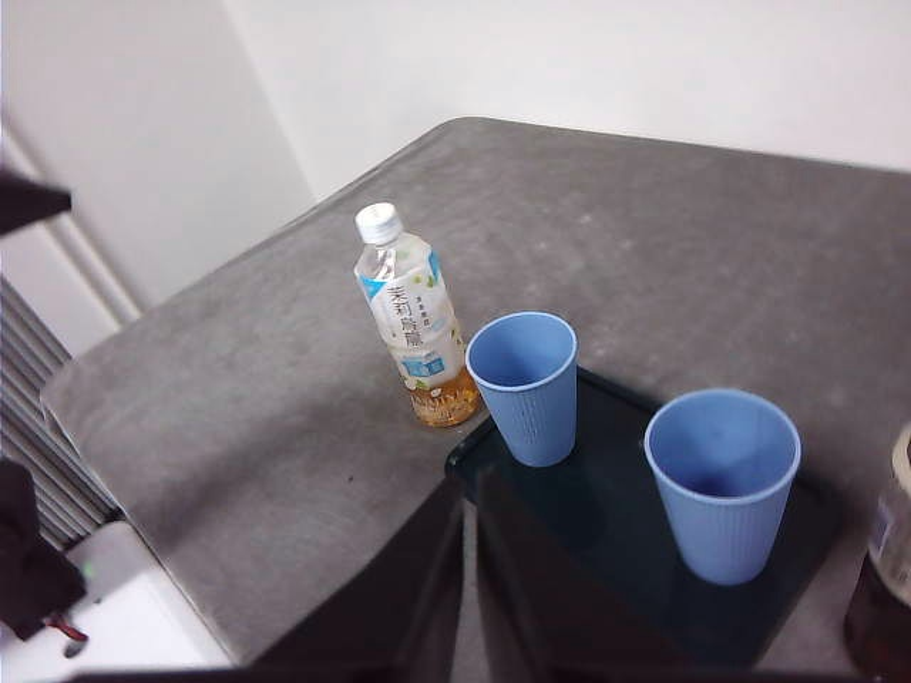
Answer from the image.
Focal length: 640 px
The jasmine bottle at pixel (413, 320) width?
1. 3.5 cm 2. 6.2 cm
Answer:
2. 6.2 cm
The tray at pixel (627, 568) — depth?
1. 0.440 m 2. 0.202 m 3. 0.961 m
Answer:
1. 0.440 m
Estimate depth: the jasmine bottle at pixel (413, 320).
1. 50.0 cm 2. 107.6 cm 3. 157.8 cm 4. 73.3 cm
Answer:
1. 50.0 cm
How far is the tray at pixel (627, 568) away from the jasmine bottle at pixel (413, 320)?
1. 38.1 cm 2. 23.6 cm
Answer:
2. 23.6 cm
